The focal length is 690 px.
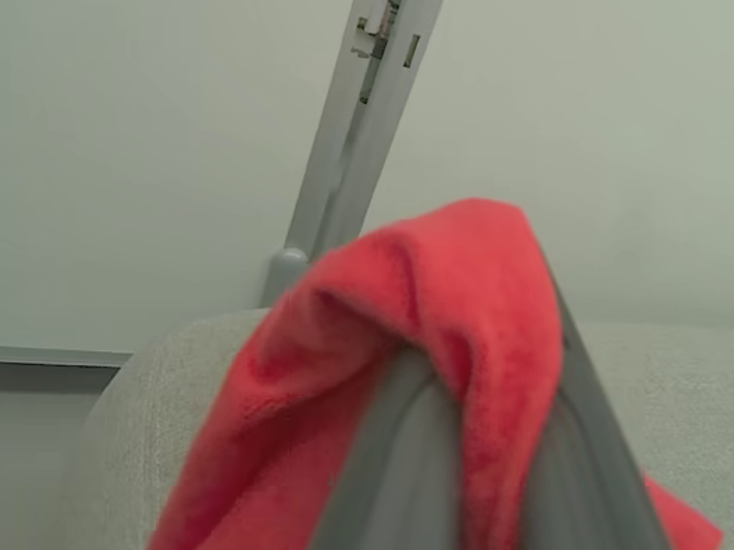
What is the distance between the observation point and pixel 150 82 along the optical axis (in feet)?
2.096

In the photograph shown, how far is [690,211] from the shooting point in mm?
861

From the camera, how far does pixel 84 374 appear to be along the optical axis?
0.852m

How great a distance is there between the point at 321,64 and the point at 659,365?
0.415 metres

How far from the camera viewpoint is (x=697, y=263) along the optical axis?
92.2 cm

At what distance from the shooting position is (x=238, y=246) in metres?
0.761

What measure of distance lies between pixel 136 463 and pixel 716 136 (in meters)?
0.742

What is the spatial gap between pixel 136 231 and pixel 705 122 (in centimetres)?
66.6

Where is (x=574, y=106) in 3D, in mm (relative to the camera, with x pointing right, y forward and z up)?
(236, 736, 191)

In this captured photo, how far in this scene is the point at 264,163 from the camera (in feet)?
2.328

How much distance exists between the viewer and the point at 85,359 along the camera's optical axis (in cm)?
84.7

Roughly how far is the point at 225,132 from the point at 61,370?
360 millimetres

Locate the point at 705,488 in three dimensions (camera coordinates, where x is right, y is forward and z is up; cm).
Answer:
(19.9, 39.3, -12.7)

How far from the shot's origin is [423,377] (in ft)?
0.262

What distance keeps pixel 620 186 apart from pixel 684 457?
47.5 cm

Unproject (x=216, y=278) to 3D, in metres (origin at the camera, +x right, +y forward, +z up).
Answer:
(-0.161, 0.778, -0.002)

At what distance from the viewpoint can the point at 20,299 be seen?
0.746 meters
